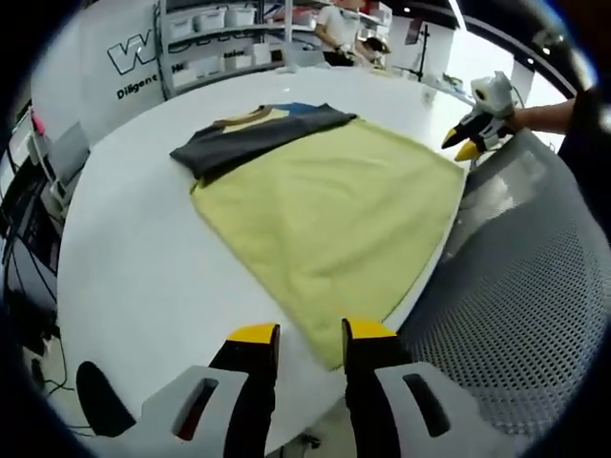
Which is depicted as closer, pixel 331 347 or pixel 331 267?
pixel 331 347

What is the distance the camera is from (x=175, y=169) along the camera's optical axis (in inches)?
10.06

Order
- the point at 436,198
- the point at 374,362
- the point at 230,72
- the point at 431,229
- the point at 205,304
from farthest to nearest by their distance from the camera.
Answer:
the point at 230,72, the point at 436,198, the point at 431,229, the point at 205,304, the point at 374,362

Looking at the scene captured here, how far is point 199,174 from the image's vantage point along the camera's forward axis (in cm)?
21.9

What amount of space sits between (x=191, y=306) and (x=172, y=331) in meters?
0.029

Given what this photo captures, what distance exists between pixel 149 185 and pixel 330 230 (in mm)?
275

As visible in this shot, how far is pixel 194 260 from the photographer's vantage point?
163 mm

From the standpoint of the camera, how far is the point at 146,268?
151 millimetres

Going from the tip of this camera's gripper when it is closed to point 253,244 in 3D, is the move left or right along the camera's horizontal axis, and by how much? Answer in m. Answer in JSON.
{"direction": "left", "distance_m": 0.047}

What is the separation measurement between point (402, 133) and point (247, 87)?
619 millimetres

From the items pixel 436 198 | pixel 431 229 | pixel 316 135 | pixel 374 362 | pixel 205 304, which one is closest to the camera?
pixel 374 362

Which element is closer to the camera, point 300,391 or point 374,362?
point 374,362

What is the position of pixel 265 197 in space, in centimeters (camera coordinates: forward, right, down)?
(21.1, -4.6, -3.4)

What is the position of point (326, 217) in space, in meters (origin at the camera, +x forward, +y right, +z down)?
(0.196, 0.017, -0.012)

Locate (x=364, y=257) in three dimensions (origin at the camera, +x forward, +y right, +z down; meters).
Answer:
(0.169, 0.047, 0.024)

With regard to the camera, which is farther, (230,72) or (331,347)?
(230,72)

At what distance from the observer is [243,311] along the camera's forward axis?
0.138 m

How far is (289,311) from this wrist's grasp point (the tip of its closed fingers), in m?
0.022

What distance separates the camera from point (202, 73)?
150.7 centimetres

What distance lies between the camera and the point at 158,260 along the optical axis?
0.159 meters

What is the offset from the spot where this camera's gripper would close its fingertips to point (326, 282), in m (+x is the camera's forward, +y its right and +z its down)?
(0.028, 0.016, -0.009)

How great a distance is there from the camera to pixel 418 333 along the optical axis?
0.125 meters

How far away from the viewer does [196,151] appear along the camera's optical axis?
0.260 m

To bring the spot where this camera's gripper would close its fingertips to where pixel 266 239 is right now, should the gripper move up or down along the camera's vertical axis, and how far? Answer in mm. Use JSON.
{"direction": "up", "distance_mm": 41}

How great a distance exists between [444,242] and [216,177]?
27.8cm

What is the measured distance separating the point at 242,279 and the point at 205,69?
8.179 feet

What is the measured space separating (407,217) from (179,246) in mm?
238
